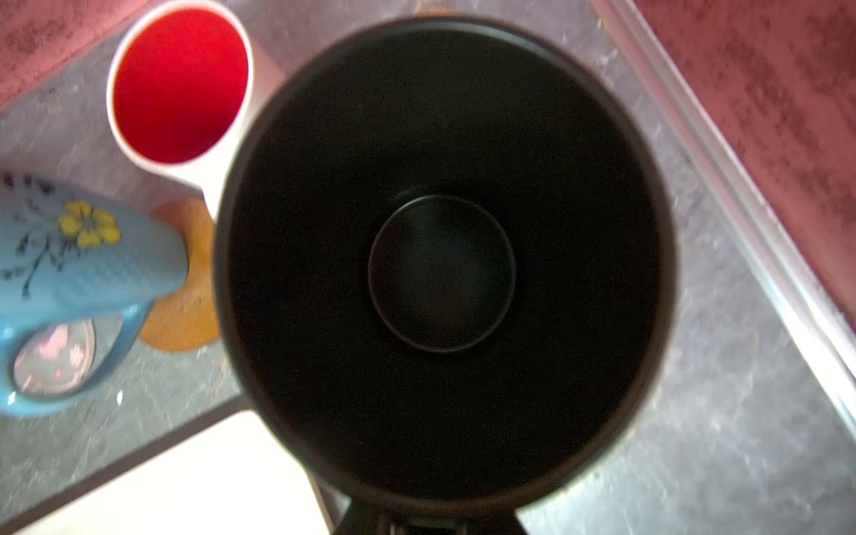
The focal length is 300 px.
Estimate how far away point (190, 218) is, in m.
0.232
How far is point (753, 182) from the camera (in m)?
0.234
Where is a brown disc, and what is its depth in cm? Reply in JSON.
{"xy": [179, 327], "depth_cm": 22.5}
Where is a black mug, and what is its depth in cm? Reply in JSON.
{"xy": [444, 248], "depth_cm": 14.0}
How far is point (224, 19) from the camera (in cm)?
15.3
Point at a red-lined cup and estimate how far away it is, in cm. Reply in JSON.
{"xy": [194, 79], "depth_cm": 18.2}
